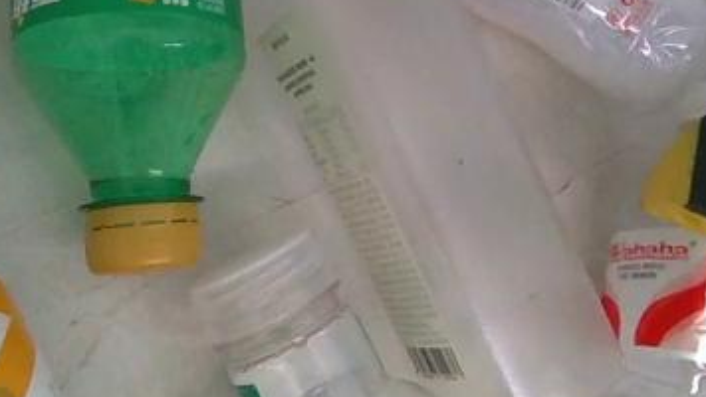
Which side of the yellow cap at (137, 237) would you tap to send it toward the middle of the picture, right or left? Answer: left
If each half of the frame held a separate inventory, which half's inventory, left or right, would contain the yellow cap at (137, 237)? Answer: left
